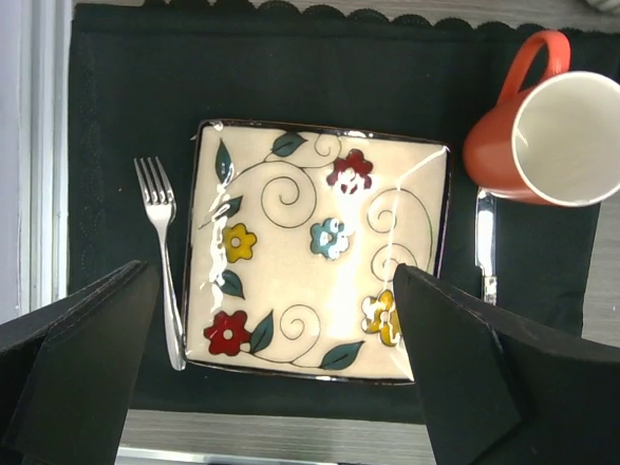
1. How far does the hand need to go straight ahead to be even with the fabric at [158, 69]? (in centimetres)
23.6 cm
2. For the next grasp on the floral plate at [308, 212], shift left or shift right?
right
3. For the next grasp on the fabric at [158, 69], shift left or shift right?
left
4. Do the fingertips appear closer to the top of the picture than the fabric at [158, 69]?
no
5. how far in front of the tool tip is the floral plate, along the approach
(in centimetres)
14.7 cm
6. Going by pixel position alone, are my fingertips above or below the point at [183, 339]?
above
